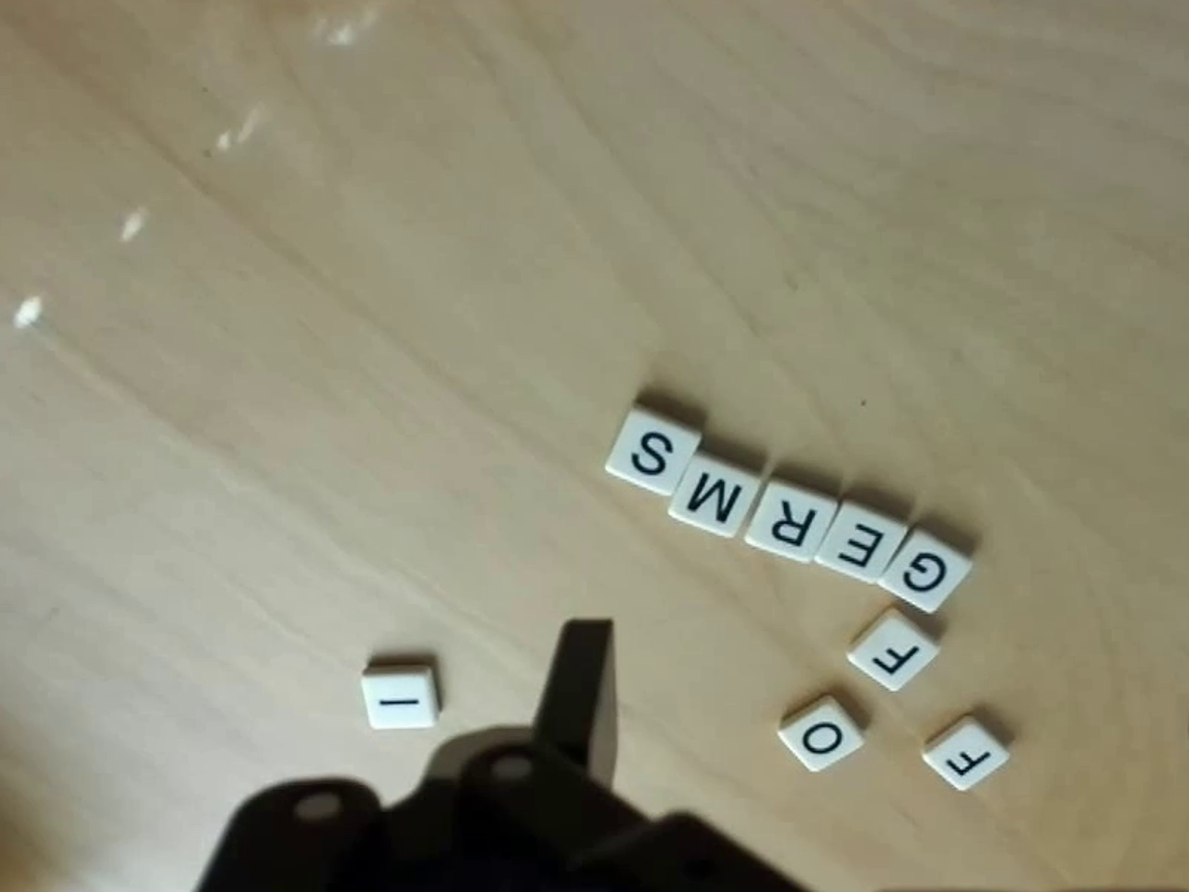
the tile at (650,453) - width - 1.8 centimetres
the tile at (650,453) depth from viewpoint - 26.8 centimetres
